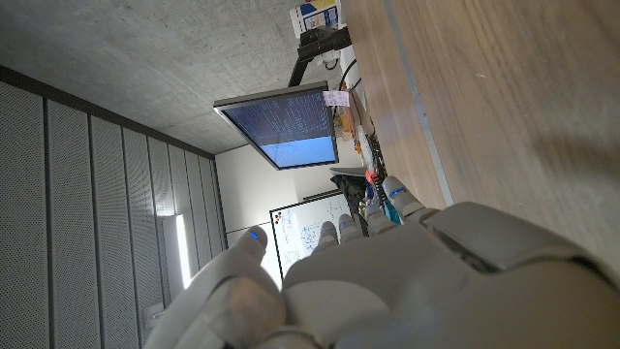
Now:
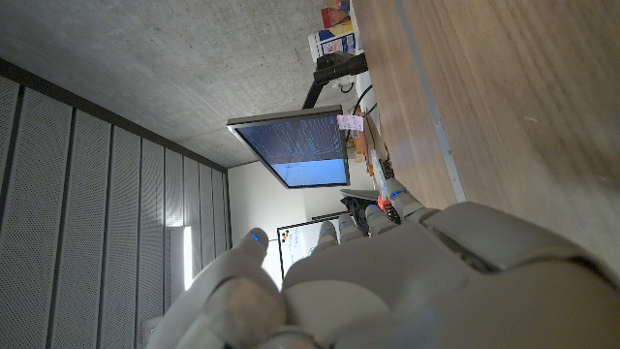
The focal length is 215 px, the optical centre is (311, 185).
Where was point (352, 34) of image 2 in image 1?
[334, 7]
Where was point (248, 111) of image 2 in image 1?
[232, 94]
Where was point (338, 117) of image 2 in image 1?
[324, 94]
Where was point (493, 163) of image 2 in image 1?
[457, 118]
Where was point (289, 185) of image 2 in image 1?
[279, 166]
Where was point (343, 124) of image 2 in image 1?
[329, 100]
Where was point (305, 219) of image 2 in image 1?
[297, 200]
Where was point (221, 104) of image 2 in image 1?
[203, 87]
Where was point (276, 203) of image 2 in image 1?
[267, 185]
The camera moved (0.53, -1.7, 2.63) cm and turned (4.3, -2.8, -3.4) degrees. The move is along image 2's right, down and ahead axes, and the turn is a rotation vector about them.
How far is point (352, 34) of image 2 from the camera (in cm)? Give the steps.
Match in image 1: (334, 7)
Lens distortion: small, but non-square pixels can throw off triangulation
Depth by eye ~ 89.1 cm
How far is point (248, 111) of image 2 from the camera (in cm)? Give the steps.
Match in image 1: (232, 94)
Lens distortion: small, but non-square pixels can throw off triangulation
Depth by eye ~ 165.5 cm
